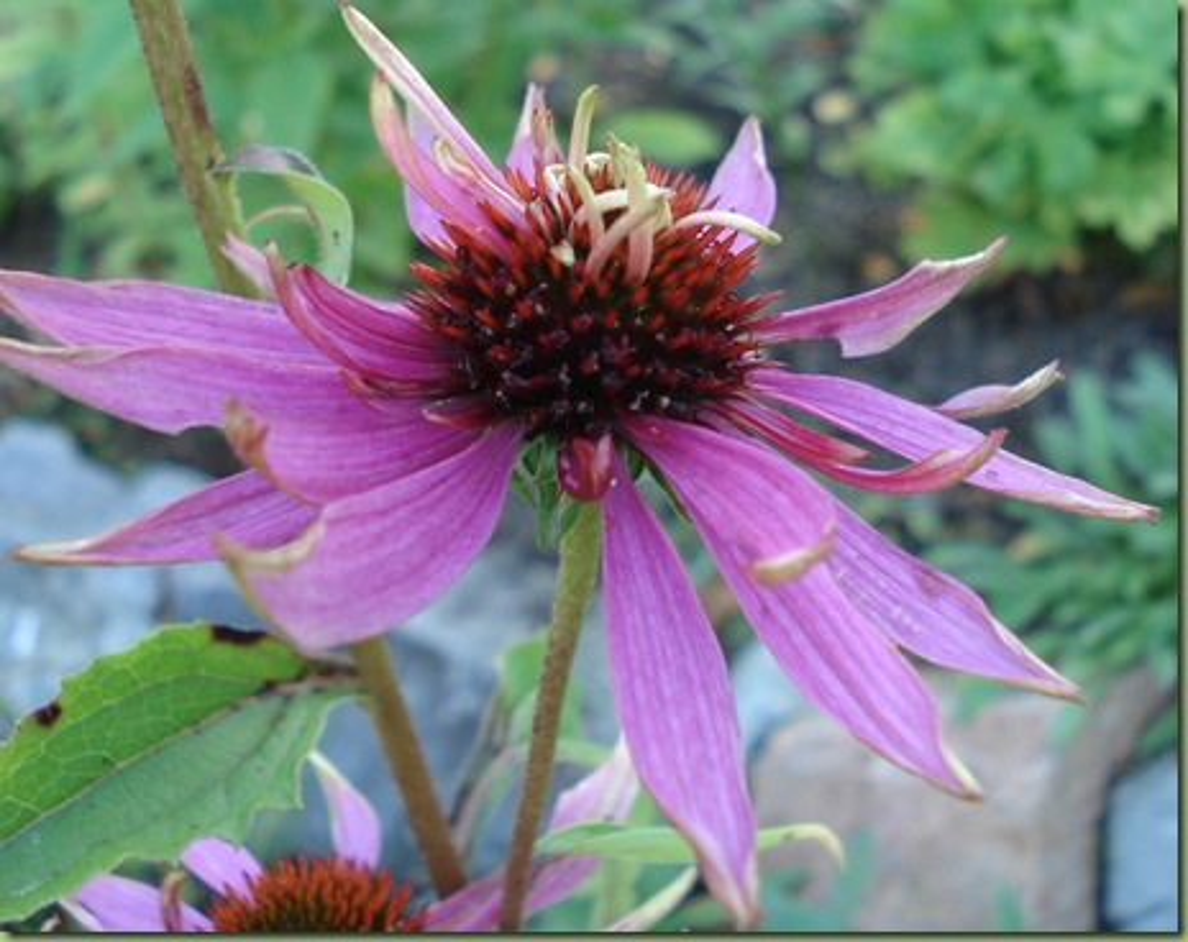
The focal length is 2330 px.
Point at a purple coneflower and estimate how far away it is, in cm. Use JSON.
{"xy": [346, 876], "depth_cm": 33.4}
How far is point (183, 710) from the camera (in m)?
0.302
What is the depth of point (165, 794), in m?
0.297
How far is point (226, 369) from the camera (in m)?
0.281
